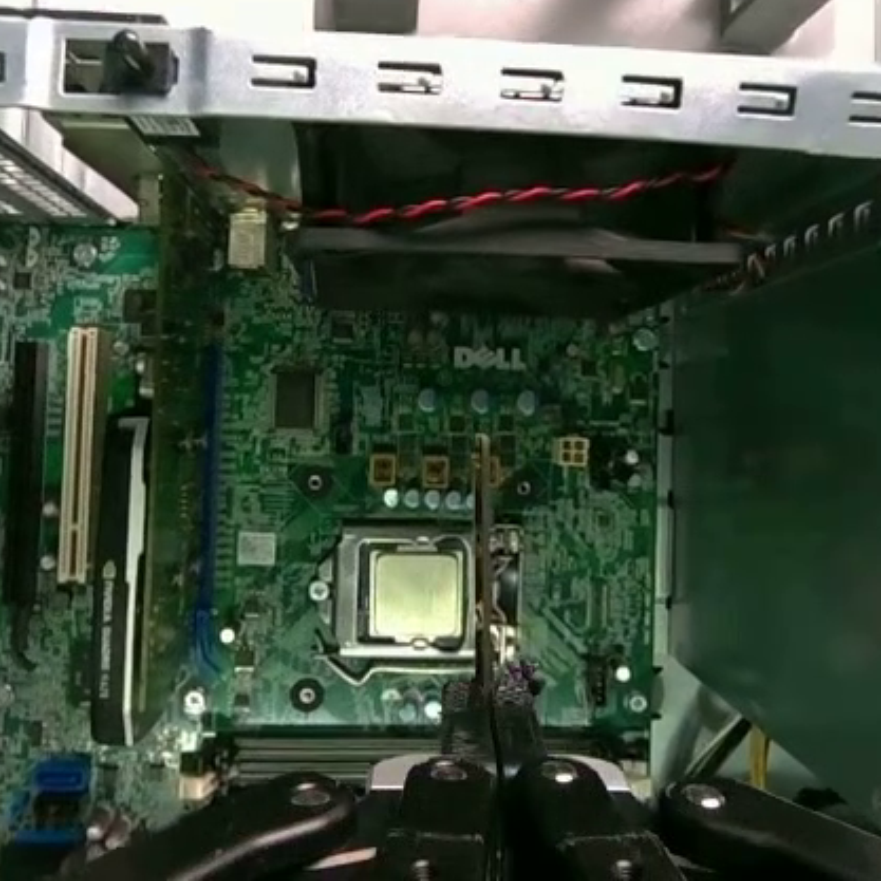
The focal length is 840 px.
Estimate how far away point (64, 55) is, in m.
0.145
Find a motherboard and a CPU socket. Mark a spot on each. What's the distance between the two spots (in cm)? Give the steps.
Motherboard: pixel (222, 527), depth ≈ 29.7 cm
CPU socket: pixel (402, 594), depth ≈ 29.5 cm
Offset across the image ≈ 6.8 cm
Depth offset = 29.7 - 29.5 = 0.2 cm
Distance = sqrt(offset across the image^2 + depth offset^2) = sqrt(6.8^2 + 0.2^2) = 6.8 cm
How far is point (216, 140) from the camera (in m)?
0.163
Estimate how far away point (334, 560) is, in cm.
29.5
